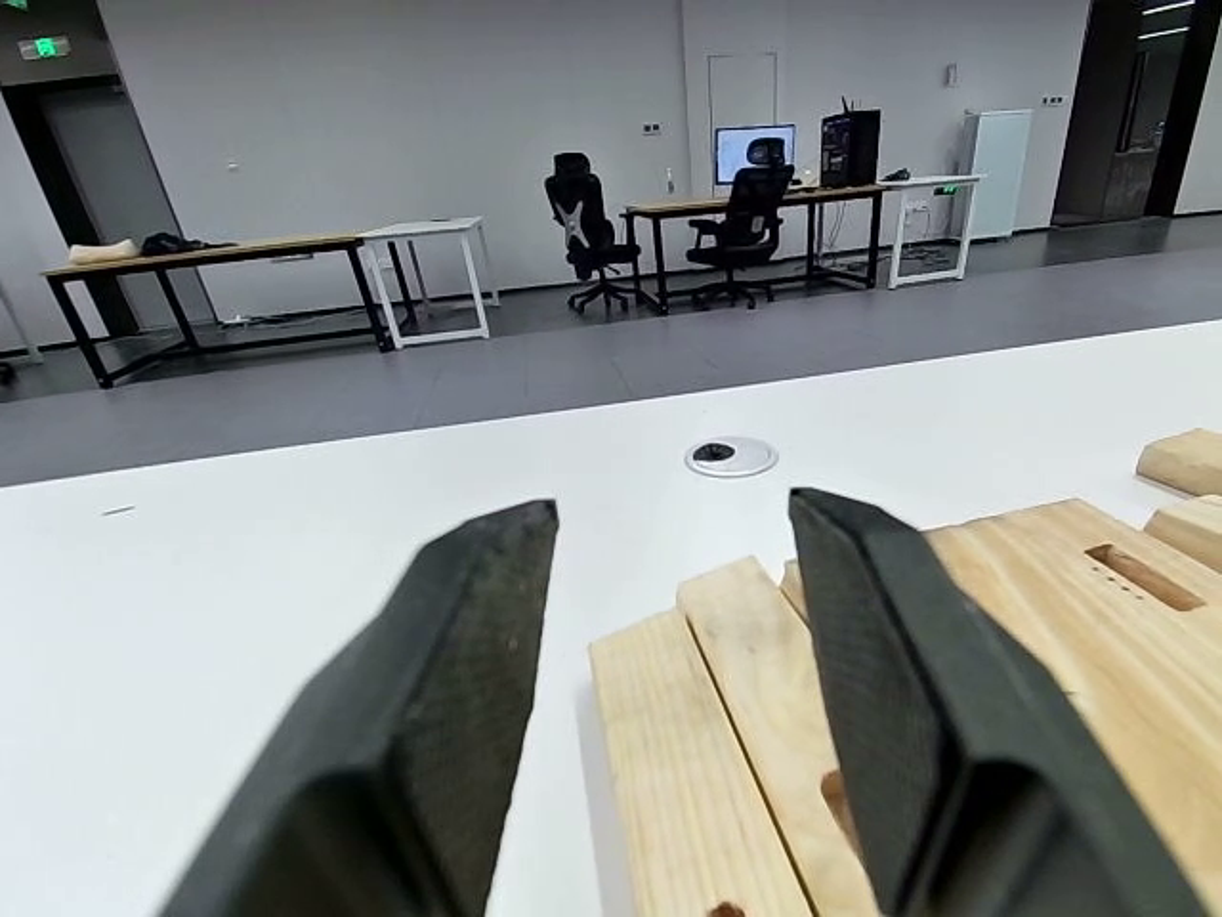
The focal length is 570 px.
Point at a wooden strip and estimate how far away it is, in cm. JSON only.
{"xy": [707, 849], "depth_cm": 13.7}
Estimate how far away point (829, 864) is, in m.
0.129
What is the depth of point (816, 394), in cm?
46.7
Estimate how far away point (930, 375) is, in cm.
48.4
